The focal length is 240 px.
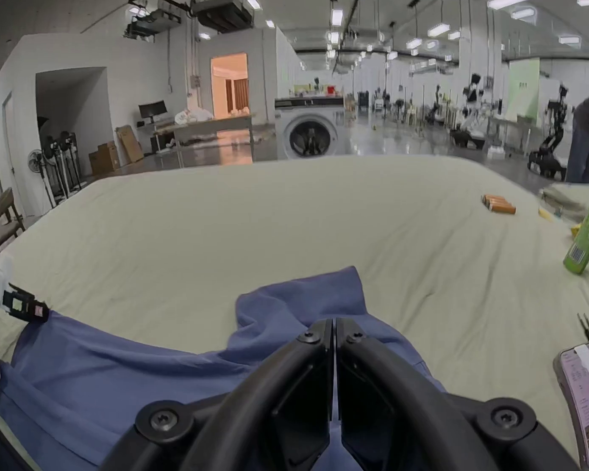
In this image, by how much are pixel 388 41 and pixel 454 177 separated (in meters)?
8.444

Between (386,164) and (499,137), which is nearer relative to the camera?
(386,164)

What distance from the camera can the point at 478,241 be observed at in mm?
359

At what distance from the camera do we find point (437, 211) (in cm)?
47.2

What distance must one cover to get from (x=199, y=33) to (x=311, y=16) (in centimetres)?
371.1

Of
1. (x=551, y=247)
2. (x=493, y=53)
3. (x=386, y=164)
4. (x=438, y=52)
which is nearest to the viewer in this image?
(x=551, y=247)

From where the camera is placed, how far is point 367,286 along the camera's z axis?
320 millimetres

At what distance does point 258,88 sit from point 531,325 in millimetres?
7202

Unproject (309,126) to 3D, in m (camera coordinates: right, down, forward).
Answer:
(0.101, -0.922, 1.904)

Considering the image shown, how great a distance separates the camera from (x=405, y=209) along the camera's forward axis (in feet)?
1.639

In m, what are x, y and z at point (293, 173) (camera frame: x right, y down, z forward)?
(-0.008, -0.207, 0.790)

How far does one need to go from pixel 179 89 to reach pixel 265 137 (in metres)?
3.067

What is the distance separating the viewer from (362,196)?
1.895 feet

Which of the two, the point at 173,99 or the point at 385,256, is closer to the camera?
the point at 385,256

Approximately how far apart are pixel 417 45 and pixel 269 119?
539.3cm

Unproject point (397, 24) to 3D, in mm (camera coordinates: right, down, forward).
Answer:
(3104, -7093, 5426)

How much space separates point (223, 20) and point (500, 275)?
6892mm

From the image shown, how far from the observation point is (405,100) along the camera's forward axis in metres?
6.191

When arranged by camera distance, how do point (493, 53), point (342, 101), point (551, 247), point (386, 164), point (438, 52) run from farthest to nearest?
point (438, 52) > point (493, 53) > point (342, 101) > point (386, 164) > point (551, 247)

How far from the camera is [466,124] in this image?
347.9 centimetres

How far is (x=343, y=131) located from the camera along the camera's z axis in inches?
73.14

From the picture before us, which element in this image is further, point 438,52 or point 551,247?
point 438,52

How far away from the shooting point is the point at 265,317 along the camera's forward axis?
0.943 ft
